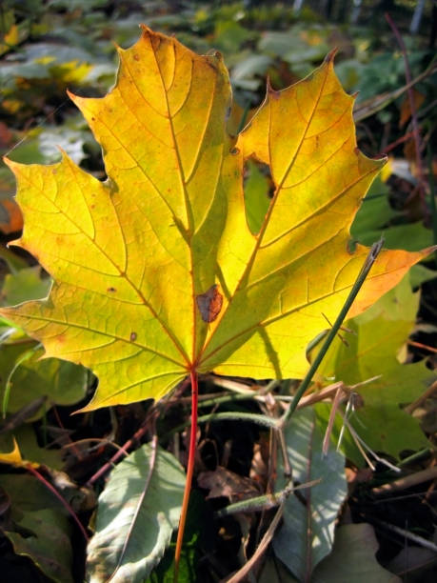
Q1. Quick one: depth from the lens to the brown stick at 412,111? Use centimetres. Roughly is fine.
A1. 49 cm

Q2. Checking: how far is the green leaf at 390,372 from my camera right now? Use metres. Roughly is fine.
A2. 0.33 m

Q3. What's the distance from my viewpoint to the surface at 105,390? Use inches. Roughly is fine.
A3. 12 in

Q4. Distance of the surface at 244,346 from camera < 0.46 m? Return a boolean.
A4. true

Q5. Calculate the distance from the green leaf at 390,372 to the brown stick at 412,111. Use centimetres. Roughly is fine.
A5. 22 cm

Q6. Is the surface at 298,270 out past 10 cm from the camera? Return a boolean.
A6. true

